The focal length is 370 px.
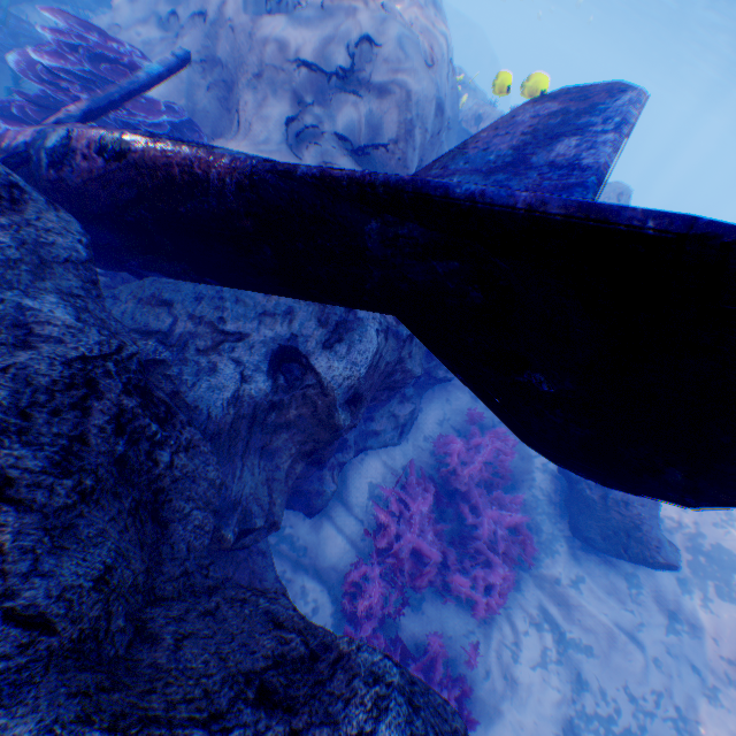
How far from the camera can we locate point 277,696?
1.87m

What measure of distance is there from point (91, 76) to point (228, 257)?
16.3 ft

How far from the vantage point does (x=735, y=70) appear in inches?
1219

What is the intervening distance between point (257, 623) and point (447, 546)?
16.9 feet

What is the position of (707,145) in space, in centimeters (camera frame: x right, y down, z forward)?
(6810, -4460, 7375)

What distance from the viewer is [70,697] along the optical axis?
4.34 feet

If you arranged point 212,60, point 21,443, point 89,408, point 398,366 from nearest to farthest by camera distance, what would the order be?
point 21,443 < point 89,408 < point 398,366 < point 212,60

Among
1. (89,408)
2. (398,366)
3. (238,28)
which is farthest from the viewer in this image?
(238,28)

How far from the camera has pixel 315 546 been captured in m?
6.05

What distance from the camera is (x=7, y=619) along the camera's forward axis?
1.36 m

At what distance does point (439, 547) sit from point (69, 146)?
7136 mm

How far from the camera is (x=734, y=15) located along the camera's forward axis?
75.7 ft

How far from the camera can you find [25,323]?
208 cm

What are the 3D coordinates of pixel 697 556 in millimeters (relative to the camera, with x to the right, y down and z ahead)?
(6834, 3900, 7633)

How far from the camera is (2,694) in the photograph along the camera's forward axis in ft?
4.01

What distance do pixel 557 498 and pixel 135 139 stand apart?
897cm

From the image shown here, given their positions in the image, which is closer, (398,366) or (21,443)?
(21,443)

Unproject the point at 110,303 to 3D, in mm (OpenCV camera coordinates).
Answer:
(-2569, -649, 3678)

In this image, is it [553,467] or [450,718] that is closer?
[450,718]

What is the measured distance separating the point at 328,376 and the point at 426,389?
4509mm

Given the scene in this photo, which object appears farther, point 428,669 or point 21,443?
point 428,669

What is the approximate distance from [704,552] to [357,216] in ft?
33.8

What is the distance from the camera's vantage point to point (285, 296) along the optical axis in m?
2.69
